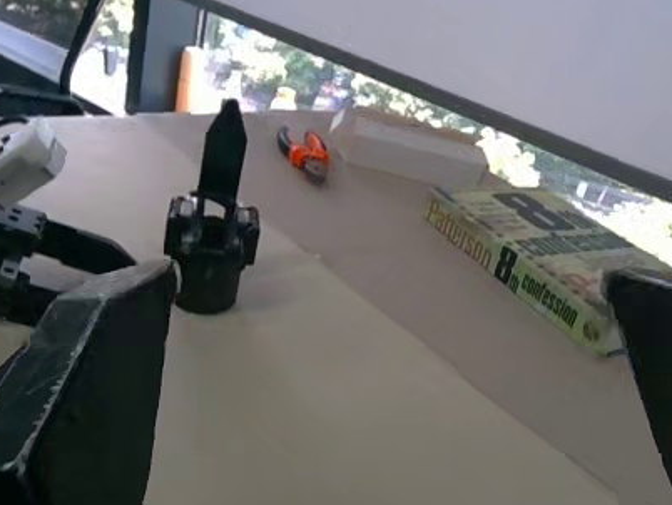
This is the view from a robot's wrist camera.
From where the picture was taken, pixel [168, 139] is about 73 centimetres away.
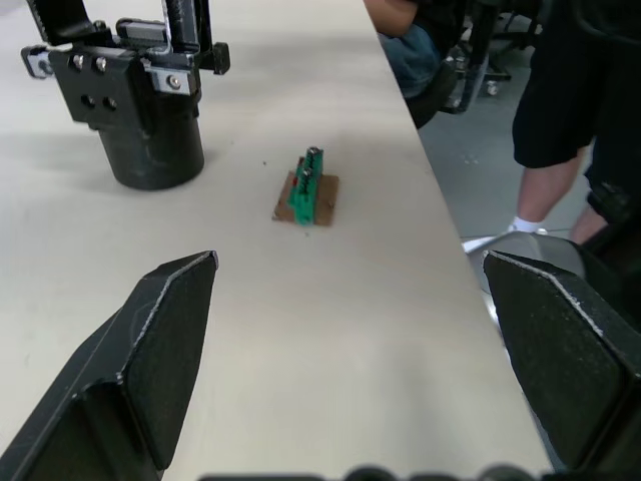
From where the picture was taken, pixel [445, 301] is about 16 centimetres away.
